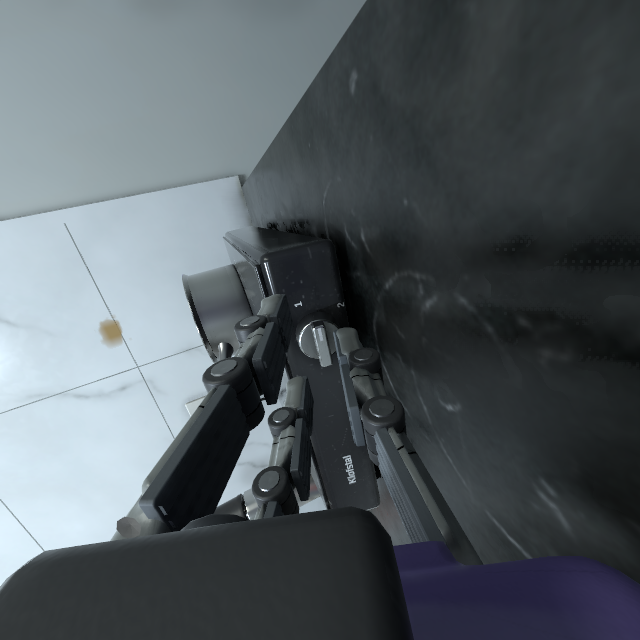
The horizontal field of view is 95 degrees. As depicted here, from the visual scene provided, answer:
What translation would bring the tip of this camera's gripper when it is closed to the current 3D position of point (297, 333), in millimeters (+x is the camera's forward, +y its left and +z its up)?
(57, 16, 15)

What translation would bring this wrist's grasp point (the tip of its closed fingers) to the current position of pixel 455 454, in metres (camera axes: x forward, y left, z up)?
(0.011, -0.077, -0.051)

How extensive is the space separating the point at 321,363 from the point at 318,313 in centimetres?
3.6

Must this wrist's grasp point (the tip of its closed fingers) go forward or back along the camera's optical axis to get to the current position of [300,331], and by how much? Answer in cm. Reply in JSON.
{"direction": "forward", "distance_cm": 5.2}

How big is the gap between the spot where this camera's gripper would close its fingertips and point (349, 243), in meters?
0.094

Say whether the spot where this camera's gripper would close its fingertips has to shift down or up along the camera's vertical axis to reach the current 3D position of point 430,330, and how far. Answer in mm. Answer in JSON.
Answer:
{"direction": "up", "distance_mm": 19}

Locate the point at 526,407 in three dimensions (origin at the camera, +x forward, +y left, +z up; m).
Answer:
(0.108, -0.077, -0.033)

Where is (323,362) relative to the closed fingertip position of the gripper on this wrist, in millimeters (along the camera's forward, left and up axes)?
(50, -3, -5)

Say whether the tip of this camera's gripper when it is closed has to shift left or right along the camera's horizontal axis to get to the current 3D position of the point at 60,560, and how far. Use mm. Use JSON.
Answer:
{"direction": "left", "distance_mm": 20}

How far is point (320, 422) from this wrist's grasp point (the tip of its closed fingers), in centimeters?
12.2

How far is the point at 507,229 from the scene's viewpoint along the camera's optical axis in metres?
0.093

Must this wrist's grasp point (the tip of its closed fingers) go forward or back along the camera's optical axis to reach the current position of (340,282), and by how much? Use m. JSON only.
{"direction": "forward", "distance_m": 0.060}

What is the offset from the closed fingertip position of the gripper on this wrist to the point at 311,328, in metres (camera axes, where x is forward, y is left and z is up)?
(0.051, 0.005, 0.019)

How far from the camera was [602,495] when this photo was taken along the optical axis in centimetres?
9.2

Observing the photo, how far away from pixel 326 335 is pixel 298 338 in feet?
0.075

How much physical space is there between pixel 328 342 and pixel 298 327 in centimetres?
2.6

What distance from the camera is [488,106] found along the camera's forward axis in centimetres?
8.6

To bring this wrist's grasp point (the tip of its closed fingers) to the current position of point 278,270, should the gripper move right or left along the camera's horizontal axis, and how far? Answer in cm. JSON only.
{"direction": "left", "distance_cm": 2.8}

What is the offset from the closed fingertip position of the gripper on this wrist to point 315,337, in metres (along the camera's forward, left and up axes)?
(0.042, 0.002, 0.013)

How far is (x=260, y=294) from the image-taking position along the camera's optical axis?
223 mm
